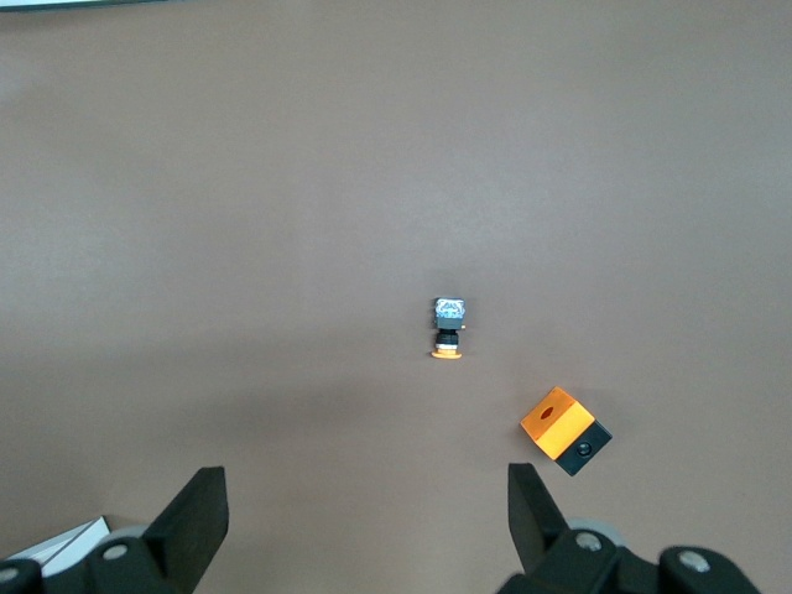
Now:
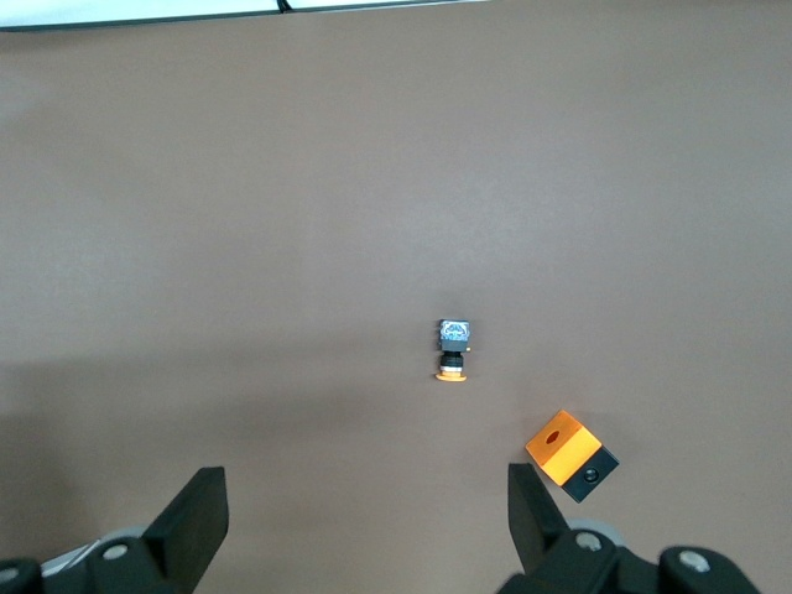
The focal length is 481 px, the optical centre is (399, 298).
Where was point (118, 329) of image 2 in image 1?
[116, 310]
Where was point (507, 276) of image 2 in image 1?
[502, 255]
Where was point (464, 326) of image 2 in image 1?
[459, 303]
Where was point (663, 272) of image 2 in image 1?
[656, 250]
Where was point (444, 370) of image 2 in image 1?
[440, 348]
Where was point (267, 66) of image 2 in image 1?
[261, 45]
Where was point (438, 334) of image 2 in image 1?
[434, 312]
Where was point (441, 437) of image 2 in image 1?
[437, 414]
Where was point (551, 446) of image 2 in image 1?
[545, 421]
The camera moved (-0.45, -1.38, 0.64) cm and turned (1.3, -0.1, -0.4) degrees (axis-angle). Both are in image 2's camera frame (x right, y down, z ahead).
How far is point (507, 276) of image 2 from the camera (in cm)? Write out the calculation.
In image 1: (502, 255)
Lens distortion: small
Corrected for the turn = (502, 255) rotated by (-1.3, 0.1, 0.4) degrees = (503, 267)
Disparity in y = 267 − 276 = -9 px, too small to triangulate
Depth by eye ≈ 62.7 cm
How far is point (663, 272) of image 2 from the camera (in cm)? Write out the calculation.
In image 1: (656, 250)
Lens distortion: small
Corrected for the turn = (656, 250) rotated by (-1.3, 0.1, 0.4) degrees = (657, 263)
Disparity in y = 263 − 272 = -9 px, too small to triangulate
Depth by eye ≈ 62.6 cm
